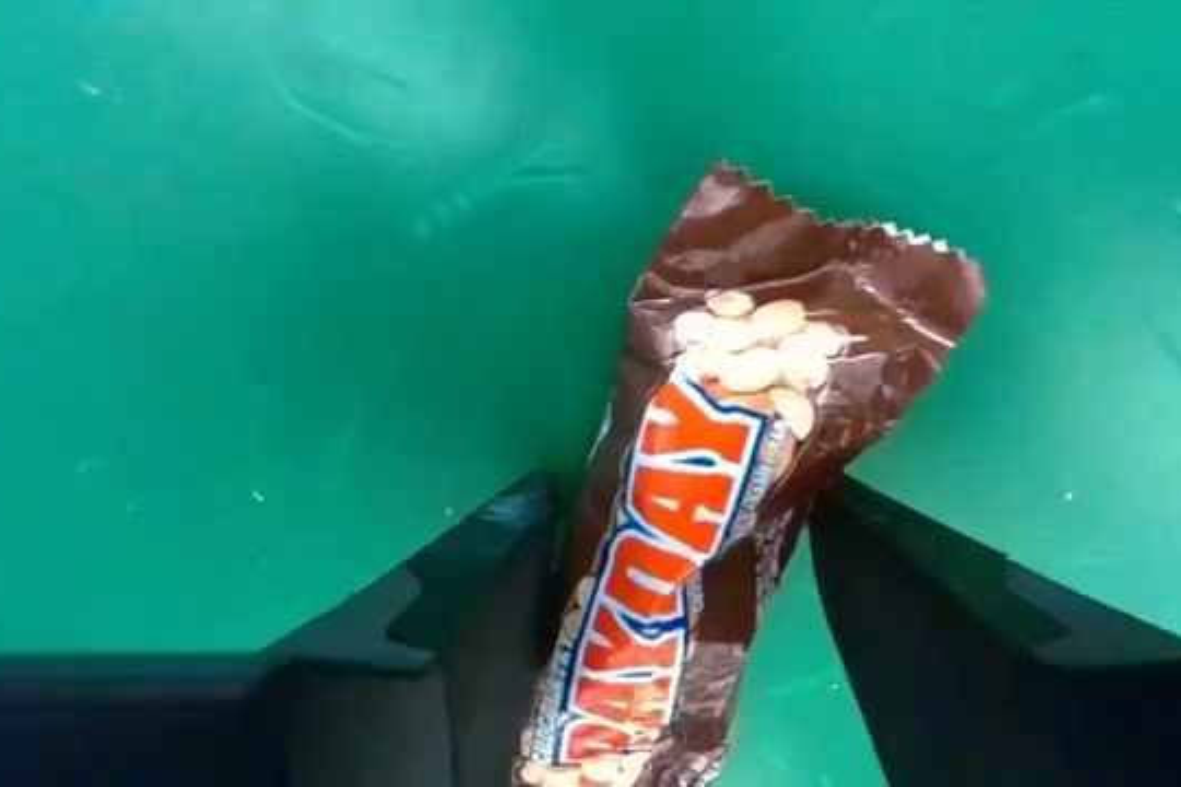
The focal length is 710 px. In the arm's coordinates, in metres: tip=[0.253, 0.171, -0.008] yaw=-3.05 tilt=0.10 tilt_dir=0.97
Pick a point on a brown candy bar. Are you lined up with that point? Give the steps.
Brown candy bar: pixel (733, 473)
Where the gripper would land: (700, 512)
Offset right in the image ≈ 0.002 m
Offset up in the image ≈ 0.021 m
Image right, in the arm's axes = (cos(yaw), sin(yaw)) = (cos(-3.05), sin(-3.05)) = (-0.996, -0.091)
Image up, in the arm's axes = (-sin(yaw), cos(yaw)) = (0.091, -0.996)
Move = offset right × image right + offset up × image up = 0.002 × (-0.996, -0.091) + 0.021 × (0.091, -0.996) = (0.000, -0.021) m
New position = tip + move = (0.253, 0.171) + (0.000, -0.021) = (0.253, 0.150) m
Length of the move = √(0.000² + (-0.021)²) = 0.021 m
Lined up (within 0.02 m)? 0.021 ≥ 0.02, so no
